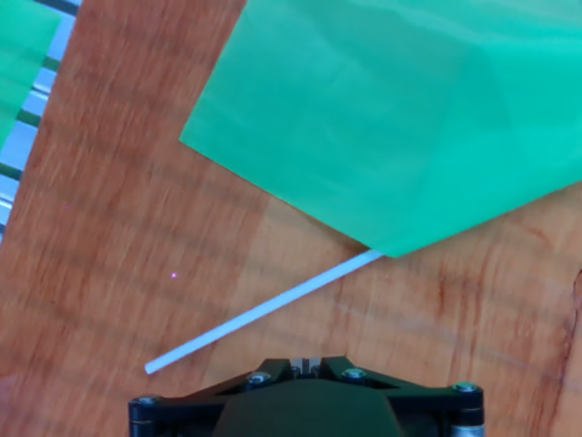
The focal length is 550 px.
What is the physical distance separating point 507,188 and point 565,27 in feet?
0.365

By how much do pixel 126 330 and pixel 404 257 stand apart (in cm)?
20.1

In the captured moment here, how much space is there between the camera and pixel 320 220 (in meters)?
0.375

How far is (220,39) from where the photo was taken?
37.4 centimetres

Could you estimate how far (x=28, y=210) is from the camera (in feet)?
1.273

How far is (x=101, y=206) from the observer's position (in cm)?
38.5

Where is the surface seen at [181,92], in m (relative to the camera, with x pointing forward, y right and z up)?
(0.377, -0.074, 0.085)

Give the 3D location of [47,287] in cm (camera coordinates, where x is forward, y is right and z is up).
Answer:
(39.0, -17.0, -4.8)

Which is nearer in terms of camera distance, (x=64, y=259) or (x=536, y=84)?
(x=536, y=84)

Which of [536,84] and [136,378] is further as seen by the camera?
[136,378]

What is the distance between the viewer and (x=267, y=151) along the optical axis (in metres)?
0.375

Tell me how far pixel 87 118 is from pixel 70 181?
45 millimetres

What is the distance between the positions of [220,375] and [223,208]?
118 millimetres

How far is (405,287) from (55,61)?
0.285 meters

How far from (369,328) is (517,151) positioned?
15.5 cm

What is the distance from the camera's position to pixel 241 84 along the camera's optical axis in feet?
1.226

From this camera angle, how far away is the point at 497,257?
0.374 meters

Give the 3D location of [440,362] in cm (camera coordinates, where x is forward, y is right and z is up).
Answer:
(38.1, 10.5, -10.1)

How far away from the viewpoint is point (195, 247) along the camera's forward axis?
38.4cm

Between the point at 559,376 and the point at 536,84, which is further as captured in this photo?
the point at 559,376

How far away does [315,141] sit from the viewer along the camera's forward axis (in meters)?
0.373
